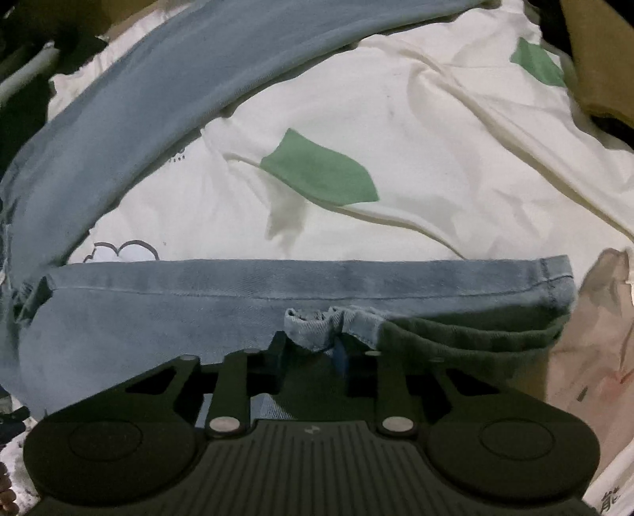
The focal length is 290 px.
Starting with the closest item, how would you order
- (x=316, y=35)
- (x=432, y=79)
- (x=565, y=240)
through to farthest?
(x=565, y=240)
(x=432, y=79)
(x=316, y=35)

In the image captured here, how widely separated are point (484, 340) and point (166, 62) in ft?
1.21

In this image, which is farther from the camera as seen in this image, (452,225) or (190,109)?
(190,109)

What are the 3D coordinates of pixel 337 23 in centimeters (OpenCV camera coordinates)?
(1.6, -19.6, 17.3)

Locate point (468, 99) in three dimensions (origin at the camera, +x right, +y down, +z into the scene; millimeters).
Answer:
(92, -105, 142)

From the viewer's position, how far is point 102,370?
21.9 centimetres

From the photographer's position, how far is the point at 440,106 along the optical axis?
0.487ft

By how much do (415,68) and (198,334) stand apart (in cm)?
22.5

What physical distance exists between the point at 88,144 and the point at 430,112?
1.242 feet

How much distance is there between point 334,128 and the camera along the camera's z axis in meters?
0.17

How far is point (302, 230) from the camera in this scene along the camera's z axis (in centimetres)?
17.0

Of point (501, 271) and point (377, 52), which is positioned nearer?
point (501, 271)

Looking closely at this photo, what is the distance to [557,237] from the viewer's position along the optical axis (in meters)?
0.12

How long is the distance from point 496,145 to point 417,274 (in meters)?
0.09

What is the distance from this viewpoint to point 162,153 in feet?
0.71

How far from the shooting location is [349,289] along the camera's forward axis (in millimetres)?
149

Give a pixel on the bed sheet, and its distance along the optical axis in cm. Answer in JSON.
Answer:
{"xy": [436, 139], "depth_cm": 14.9}

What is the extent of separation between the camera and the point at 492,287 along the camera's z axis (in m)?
0.13

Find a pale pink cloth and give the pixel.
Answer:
(586, 337)
